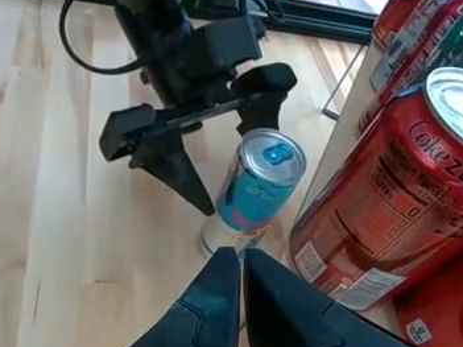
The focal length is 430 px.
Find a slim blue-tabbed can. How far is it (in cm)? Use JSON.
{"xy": [268, 162], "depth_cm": 31.3}
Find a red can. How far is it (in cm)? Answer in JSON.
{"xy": [435, 180], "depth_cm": 15.6}
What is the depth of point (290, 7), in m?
0.701
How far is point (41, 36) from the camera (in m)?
0.532
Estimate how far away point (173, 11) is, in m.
0.340
